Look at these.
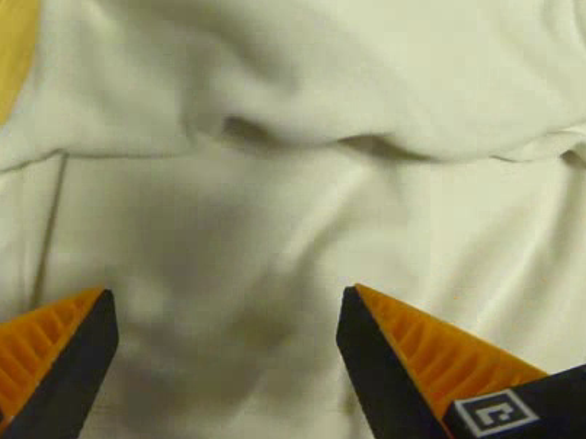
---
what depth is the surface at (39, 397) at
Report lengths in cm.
8.6
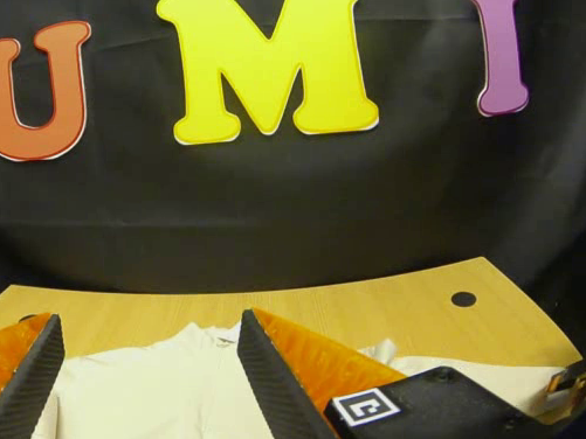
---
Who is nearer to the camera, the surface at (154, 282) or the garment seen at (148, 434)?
garment seen at (148, 434)
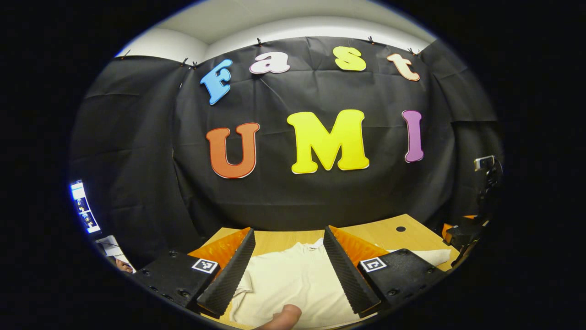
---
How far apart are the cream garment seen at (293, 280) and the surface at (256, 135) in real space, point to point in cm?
67.6
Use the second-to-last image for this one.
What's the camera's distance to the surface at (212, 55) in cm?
54.5
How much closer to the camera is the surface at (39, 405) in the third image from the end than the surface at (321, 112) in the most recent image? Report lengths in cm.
52.0
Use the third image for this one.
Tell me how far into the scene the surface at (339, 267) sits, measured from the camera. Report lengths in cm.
8.5
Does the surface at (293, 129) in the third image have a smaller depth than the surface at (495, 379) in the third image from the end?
no
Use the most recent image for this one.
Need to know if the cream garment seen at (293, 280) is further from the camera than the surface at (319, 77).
no
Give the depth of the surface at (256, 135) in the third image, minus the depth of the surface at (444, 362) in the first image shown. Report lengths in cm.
55.1
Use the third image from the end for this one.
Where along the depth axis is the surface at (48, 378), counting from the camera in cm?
9.3
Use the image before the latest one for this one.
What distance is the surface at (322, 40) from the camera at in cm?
55.6
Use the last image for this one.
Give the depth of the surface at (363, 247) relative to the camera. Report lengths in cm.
9.2
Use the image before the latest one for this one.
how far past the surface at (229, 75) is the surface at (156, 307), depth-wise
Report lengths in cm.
9.9
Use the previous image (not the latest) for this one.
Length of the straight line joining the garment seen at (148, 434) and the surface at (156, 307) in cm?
32.7
